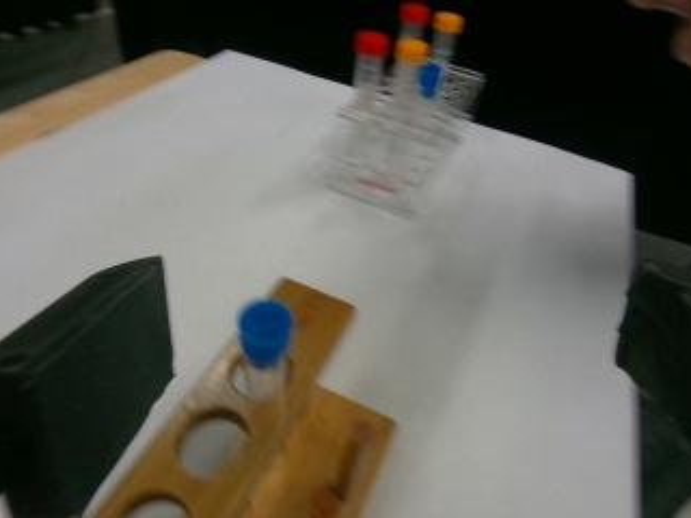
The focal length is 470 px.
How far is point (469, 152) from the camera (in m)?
0.481
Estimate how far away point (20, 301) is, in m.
0.280
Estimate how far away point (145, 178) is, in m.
0.386
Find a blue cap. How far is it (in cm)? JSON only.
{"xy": [264, 318], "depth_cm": 13.9}
